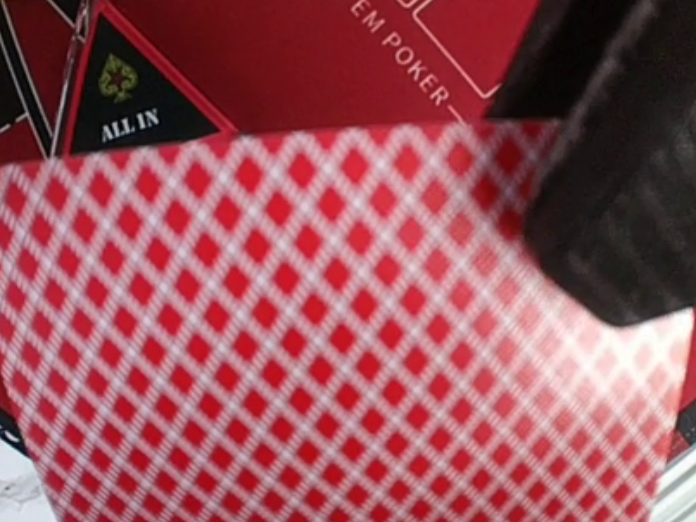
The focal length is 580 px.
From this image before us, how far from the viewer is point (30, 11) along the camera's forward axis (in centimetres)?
15.3

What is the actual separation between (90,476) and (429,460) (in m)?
0.033

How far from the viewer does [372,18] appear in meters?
0.164

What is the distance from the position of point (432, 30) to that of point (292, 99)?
0.156 feet

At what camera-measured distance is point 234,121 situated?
17.0 centimetres

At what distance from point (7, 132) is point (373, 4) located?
12.4cm

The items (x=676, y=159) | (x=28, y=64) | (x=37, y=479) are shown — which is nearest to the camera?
(x=676, y=159)

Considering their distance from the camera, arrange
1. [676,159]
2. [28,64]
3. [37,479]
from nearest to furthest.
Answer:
[676,159]
[28,64]
[37,479]

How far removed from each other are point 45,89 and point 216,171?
0.501 ft

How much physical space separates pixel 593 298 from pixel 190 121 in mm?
148

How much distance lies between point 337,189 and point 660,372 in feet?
0.115

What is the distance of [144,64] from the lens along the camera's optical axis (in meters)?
0.160

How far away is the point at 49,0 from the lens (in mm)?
153

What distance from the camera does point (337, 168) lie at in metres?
0.044

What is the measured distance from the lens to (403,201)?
45 millimetres

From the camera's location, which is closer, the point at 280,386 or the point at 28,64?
the point at 280,386

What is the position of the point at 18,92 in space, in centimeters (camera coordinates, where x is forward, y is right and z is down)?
(16.1, -10.6, -5.2)

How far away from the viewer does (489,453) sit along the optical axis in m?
0.051

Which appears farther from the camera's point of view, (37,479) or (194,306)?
(37,479)

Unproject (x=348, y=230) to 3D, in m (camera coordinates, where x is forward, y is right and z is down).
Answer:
(0.045, 0.000, -0.002)

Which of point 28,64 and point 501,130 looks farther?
point 28,64

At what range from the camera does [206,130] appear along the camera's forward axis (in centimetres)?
16.8

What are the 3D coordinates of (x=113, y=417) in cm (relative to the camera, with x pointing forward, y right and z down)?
(4.9, -2.1, 1.4)
